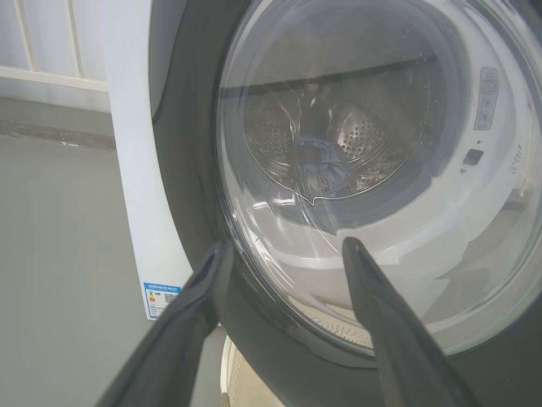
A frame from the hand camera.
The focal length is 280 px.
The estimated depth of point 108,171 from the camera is 1.029 metres.
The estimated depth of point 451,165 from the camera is 0.379 metres.
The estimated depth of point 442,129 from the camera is 0.355 metres.
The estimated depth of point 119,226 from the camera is 0.798 metres.
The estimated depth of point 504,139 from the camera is 0.337 metres.
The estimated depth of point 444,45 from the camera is 0.296 metres.
